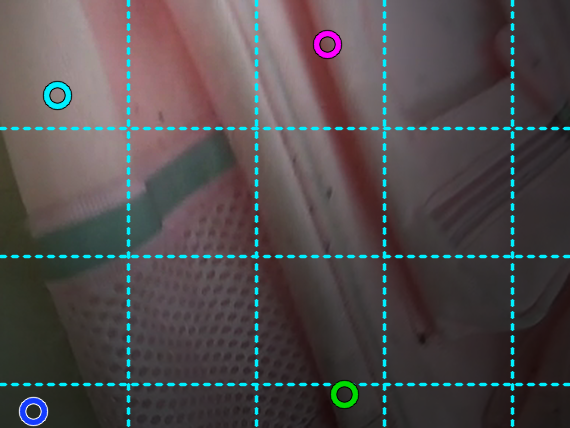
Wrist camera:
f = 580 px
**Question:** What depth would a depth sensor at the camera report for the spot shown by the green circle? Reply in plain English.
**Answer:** That's 13.4 cm.

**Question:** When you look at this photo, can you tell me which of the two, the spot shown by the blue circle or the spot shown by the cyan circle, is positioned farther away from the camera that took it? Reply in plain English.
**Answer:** Farther: the spot shown by the blue circle

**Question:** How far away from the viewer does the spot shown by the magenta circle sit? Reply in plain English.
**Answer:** Close to 13.7 cm.

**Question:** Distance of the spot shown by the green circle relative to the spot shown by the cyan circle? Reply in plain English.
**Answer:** I get 9.0 cm.

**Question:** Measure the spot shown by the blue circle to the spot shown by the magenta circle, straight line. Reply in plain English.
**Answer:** Just about 11.3 cm.

